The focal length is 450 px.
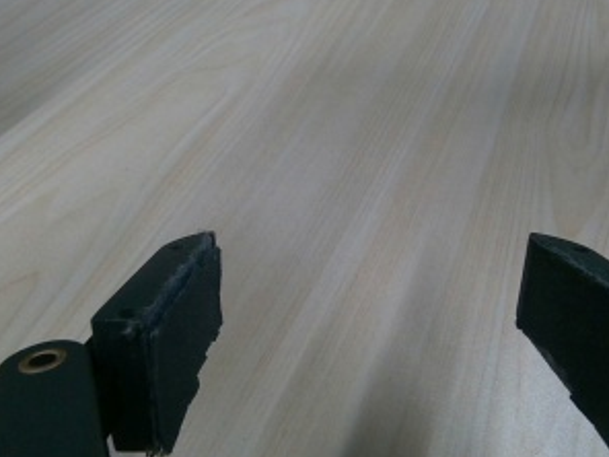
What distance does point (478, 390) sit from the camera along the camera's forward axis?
13.3 centimetres

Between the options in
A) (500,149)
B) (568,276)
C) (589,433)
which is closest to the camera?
(568,276)

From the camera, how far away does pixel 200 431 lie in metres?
0.128

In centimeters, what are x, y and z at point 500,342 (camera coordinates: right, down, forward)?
(6.4, 3.7, 14.1)

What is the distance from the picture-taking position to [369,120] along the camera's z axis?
0.666ft

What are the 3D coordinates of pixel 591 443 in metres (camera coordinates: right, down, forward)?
(0.083, 0.062, 0.123)

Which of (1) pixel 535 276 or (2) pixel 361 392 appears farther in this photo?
(2) pixel 361 392

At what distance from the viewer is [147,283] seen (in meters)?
0.078

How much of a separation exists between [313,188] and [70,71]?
142 millimetres

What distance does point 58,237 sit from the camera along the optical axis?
16.8 centimetres

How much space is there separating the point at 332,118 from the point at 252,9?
102mm

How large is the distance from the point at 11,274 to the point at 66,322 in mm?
30

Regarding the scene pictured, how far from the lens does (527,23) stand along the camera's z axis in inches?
9.83

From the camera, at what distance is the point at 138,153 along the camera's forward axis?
193 mm

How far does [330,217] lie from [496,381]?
8.1 cm

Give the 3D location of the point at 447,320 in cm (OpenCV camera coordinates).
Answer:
(4.8, 3.1, 14.6)

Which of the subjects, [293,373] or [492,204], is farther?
[492,204]

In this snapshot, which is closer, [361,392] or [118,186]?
[361,392]

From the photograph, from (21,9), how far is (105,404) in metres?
0.275

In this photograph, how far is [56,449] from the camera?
0.165ft

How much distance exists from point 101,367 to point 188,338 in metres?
0.016

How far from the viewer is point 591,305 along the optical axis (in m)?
0.076

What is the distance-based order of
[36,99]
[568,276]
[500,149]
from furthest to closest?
1. [36,99]
2. [500,149]
3. [568,276]
